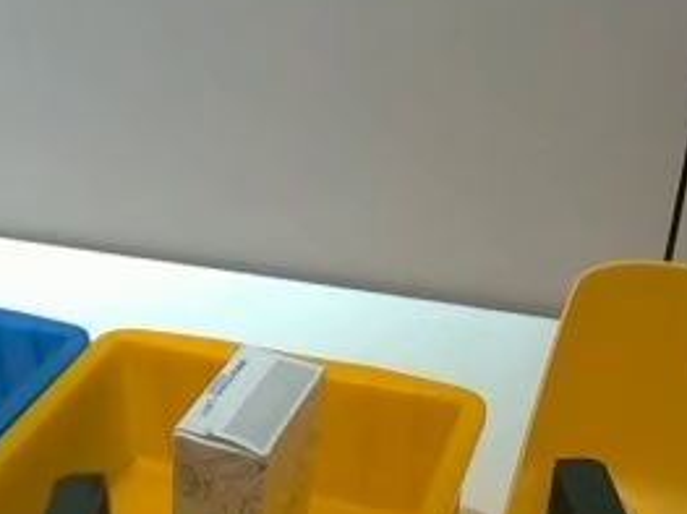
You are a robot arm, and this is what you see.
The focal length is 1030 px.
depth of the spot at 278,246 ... 65.4 centimeters.
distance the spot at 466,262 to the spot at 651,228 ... 10.9 centimeters.
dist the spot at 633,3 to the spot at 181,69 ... 25.1 centimeters.
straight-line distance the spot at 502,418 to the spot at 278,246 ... 19.8 centimeters.
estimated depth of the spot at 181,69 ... 60.8 centimeters.
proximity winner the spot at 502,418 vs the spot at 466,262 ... The spot at 502,418.
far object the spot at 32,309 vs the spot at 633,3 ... The spot at 32,309.
